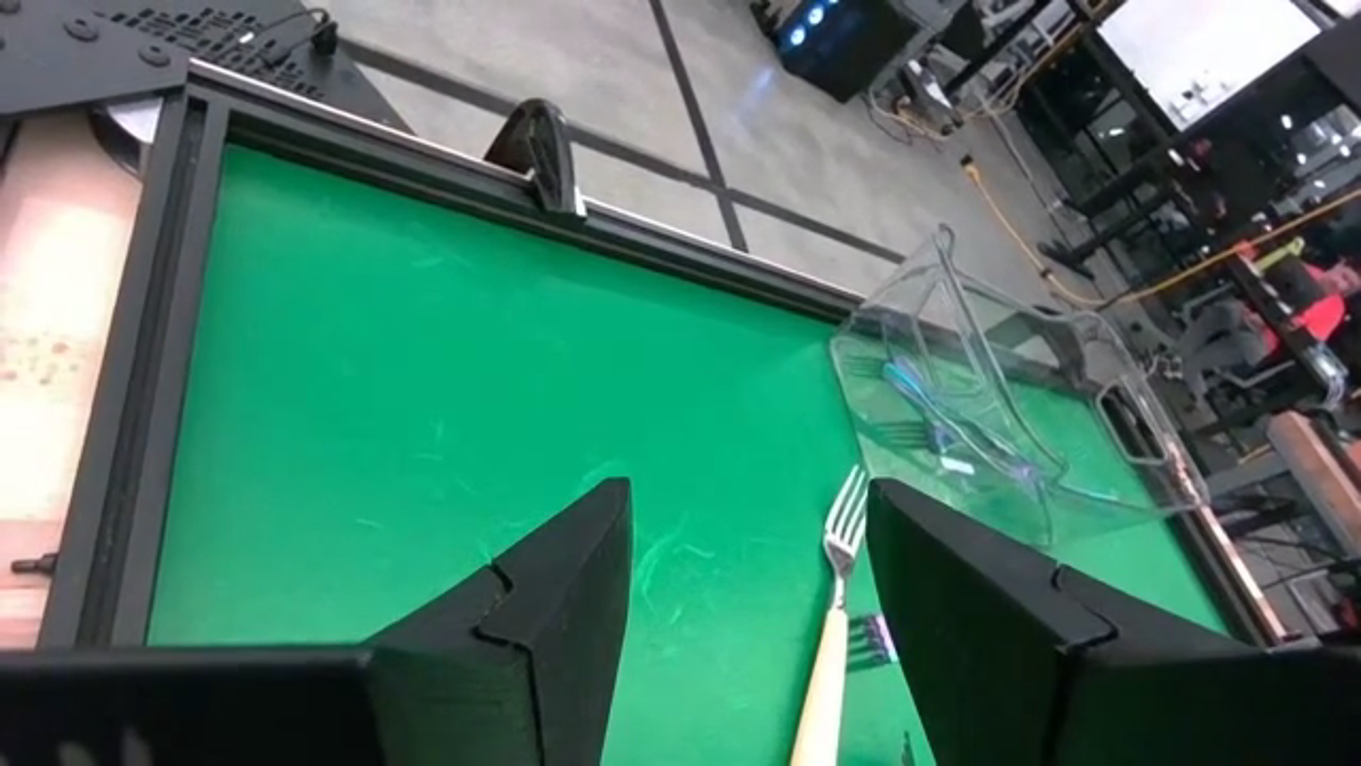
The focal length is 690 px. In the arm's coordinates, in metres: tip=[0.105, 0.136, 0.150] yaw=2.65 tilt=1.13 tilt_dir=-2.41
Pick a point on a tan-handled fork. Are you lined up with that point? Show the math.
Tan-handled fork: pixel (843, 533)
Spot straight below the gripper: (417, 710)
Error right in the picture: about 0.206 m
Error up in the picture: about 0.118 m
Picture right, in the arm's axes = (cos(yaw), sin(yaw)) = (cos(2.65), sin(2.65)) = (-0.882, 0.472)
Picture up, in the arm's axes = (-sin(yaw), cos(yaw)) = (-0.472, -0.882)
Move = error right * picture right + error up * picture up = 0.206 * (-0.882, 0.472) + 0.118 * (-0.472, -0.882) = (-0.237, -0.007) m
Target = tip + move = (0.105, 0.136) + (-0.237, -0.007) = (-0.132, 0.129) m
Distance to move = sqrt((-0.237)^2 + (-0.007)^2) = 0.237 m
Lined up (within 0.02 m)? 0.237 >= 0.02, so no
